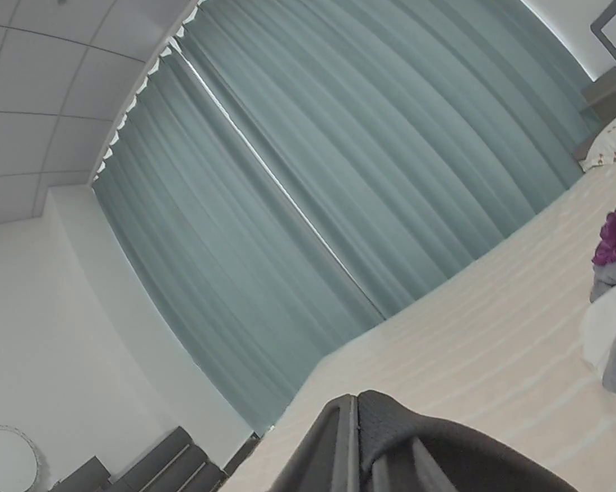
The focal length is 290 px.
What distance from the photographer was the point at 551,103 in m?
1.05

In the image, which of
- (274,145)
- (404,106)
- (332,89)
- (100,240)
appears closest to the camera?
(404,106)

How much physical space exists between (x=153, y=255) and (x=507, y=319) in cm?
250.0

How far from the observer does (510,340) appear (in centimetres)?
45.4

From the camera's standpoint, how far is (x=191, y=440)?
1.94 metres

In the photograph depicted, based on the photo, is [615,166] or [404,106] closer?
[615,166]

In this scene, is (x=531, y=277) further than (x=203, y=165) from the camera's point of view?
No

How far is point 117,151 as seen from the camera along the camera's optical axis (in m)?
2.37

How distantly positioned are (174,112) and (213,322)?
5.193ft

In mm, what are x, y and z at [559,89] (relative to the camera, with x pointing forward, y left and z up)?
(1016, -1230, 812)

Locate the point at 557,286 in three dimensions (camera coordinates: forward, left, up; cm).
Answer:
(46.0, -50.8, -8.4)

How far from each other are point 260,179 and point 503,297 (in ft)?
4.83

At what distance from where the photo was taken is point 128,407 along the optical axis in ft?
6.45

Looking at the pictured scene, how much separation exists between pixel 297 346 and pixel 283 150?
123.7cm

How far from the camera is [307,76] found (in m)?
1.51

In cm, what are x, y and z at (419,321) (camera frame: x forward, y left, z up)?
(94.1, -38.4, -26.3)

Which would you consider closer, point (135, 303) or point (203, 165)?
point (203, 165)

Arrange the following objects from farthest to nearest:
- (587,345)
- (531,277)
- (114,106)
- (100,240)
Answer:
(100,240)
(114,106)
(531,277)
(587,345)

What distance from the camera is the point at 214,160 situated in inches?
73.98

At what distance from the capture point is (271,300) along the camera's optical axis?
1886 mm

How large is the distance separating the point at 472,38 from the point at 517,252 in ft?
3.74

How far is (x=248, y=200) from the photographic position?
5.960 ft

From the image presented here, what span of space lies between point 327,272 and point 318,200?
0.41m
